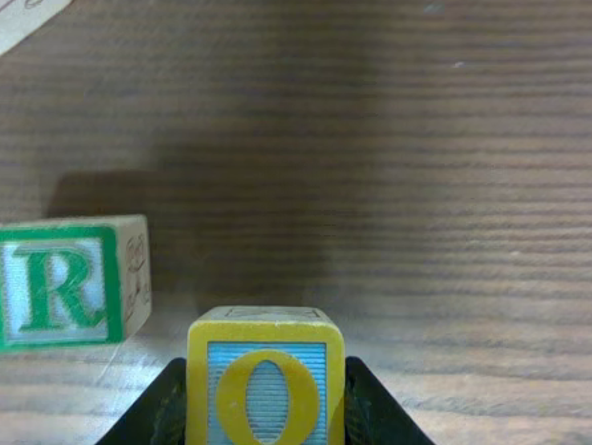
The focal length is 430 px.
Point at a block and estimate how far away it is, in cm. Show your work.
Pixel: (267, 351)
Edges: (187, 389), (343, 389)
Apparent size = 343 - 187 = 156 px
Actual size: about 2.9 cm
Distance = focal length * actual size / apparent size = 430 * 2.9 / 156 = 8.0 cm
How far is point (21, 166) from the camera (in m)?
0.12
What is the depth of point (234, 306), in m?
0.12
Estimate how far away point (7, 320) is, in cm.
9.4
